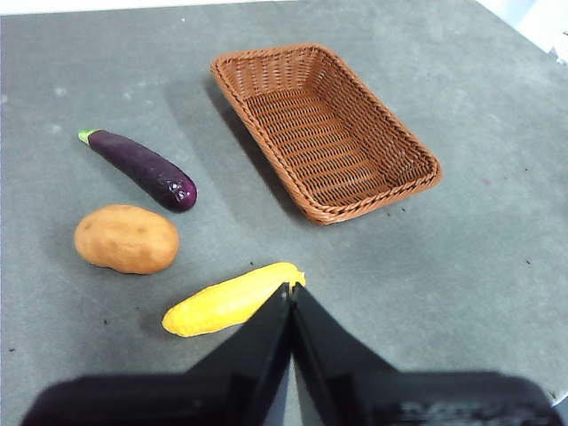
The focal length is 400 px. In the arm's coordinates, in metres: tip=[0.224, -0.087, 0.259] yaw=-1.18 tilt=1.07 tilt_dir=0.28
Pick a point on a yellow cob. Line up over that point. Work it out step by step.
Yellow cob: pixel (229, 301)
Where the gripper would land: below the picture
Error right in the picture ≈ -0.017 m
Error up in the picture ≈ 0.109 m
Picture right, in the arm's axes = (cos(yaw), sin(yaw)) = (cos(-1.18), sin(-1.18)) = (0.381, -0.925)
Picture up, in the arm's axes = (-sin(yaw), cos(yaw)) = (0.925, 0.381)
Move = error right × picture right + error up × picture up = -0.017 × (0.381, -0.925) + 0.109 × (0.925, 0.381) = (0.094, 0.057) m
Target = tip + move = (0.224, -0.087) + (0.094, 0.057) = (0.318, -0.030) m
Length of the move = √(0.094² + 0.057²) = 0.110 m
Lined up before moving (within 0.02 m)? 0.110 ≥ 0.02, so no
